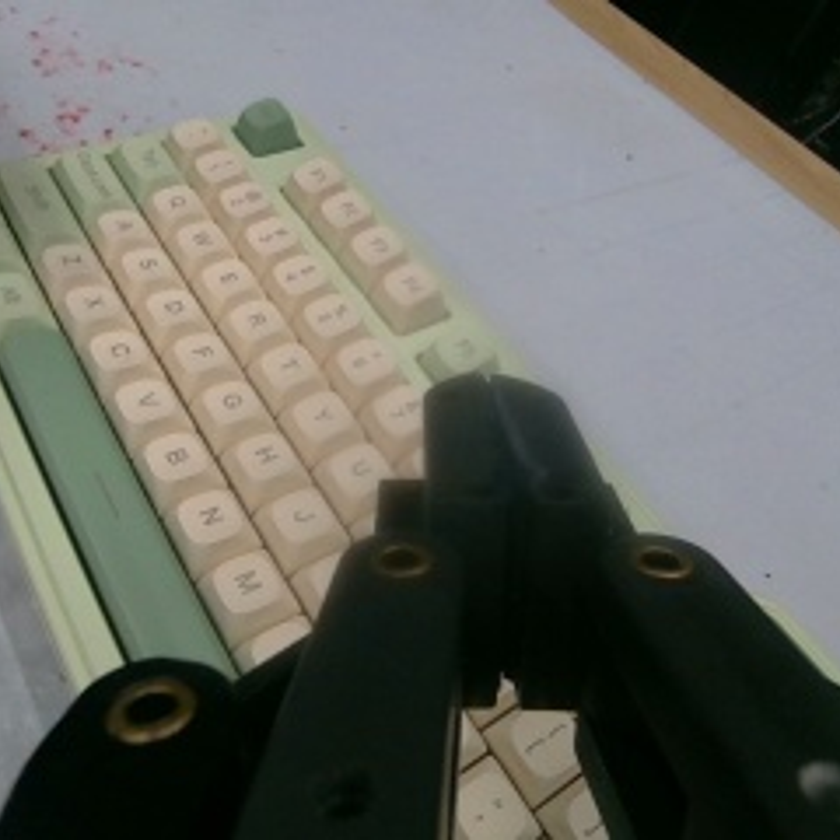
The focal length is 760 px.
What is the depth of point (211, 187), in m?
0.248
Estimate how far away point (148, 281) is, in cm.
21.7
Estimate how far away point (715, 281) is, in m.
0.332
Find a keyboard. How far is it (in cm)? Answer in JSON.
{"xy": [197, 320], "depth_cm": 21.3}
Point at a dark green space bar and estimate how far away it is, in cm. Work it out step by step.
Position in the image: (155, 614)
Endpoints: (66, 526), (141, 489)
Size in the image = sqrt((141 - 66)**2 + (526 - 489)**2) = 84 px
Real size ~ 1.8 cm
Depth = focal length * real size / size in the image = 760 * 1.8 / 84 = 16.3 cm
